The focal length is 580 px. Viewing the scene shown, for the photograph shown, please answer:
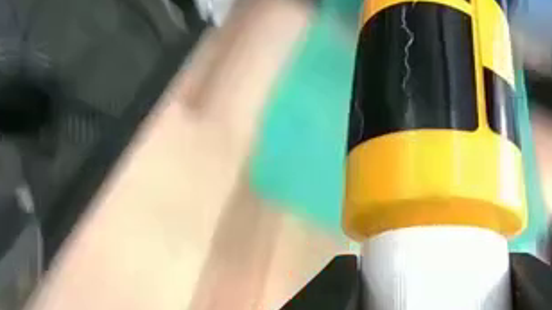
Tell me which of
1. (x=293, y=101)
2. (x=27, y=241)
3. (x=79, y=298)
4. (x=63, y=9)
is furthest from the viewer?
(x=63, y=9)

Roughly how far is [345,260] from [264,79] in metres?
0.369

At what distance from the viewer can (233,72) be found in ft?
1.498

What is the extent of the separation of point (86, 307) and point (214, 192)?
10.3 cm

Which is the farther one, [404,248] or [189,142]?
[189,142]

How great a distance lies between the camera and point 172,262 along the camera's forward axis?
0.313 meters

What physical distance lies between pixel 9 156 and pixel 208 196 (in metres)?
0.867

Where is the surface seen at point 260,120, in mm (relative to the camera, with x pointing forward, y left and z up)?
(421, 9, 23)

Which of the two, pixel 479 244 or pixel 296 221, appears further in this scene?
pixel 296 221

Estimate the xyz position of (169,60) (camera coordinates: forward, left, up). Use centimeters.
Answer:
(44.0, 7.2, 6.6)

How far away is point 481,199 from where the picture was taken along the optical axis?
0.298ft

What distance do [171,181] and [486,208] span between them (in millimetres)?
279

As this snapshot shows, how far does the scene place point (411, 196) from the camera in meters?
0.092

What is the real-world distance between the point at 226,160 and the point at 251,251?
0.233 feet

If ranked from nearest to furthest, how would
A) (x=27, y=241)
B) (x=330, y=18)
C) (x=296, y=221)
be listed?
1. (x=27, y=241)
2. (x=296, y=221)
3. (x=330, y=18)

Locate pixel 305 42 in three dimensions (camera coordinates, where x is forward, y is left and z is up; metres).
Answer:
(0.522, -0.027, 0.098)

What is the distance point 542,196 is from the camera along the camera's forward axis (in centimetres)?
48.7

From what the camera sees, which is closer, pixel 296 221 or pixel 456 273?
pixel 456 273

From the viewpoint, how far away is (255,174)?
14.92 inches

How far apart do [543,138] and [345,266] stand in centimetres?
53.8

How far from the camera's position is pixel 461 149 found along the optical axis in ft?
0.306

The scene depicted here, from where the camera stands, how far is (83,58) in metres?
1.053

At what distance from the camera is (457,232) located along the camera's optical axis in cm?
9.1
